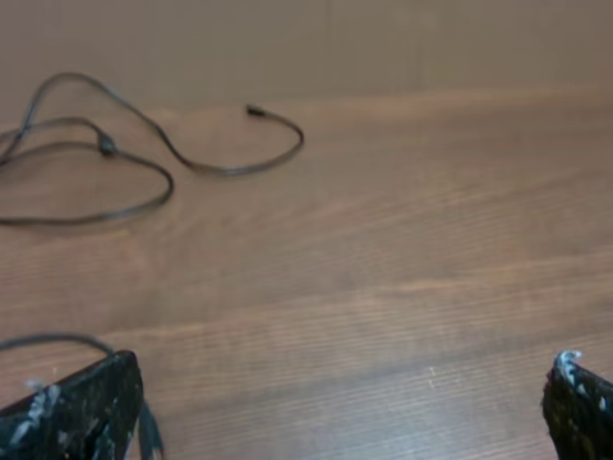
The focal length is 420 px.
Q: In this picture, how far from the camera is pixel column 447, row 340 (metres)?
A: 0.316 m.
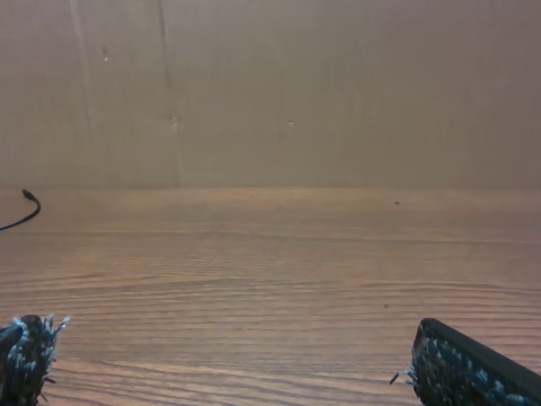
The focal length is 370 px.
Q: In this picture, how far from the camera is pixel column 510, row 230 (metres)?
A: 0.508 m.
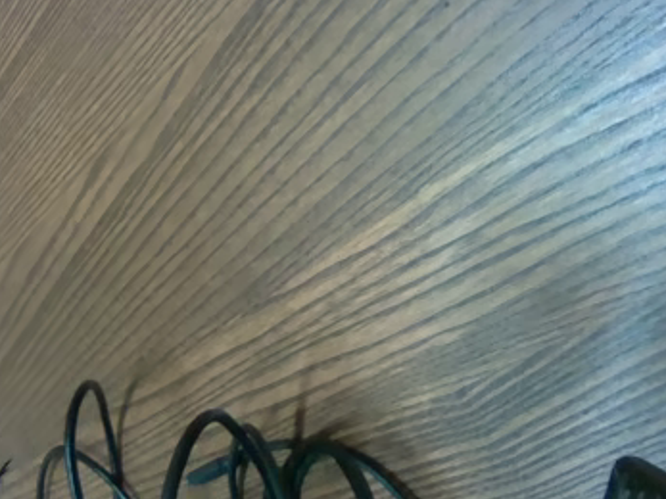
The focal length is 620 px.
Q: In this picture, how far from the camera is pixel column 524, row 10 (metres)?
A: 0.220 m.
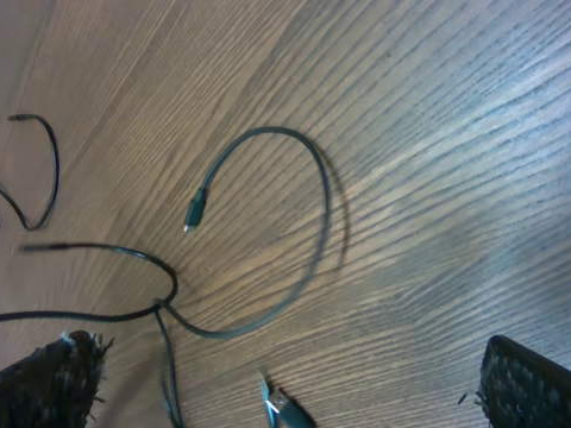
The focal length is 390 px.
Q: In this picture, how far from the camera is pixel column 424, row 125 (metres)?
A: 0.218 m.
